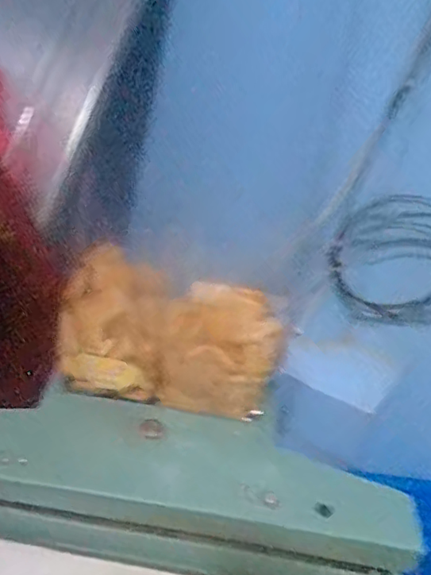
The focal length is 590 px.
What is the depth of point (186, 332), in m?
0.502
